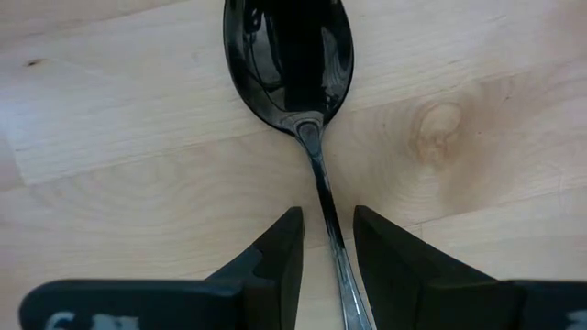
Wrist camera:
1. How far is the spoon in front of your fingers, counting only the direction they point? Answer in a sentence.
For the fingertips to be even with the spoon, the arm must advance 8mm.
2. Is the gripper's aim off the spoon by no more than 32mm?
No.
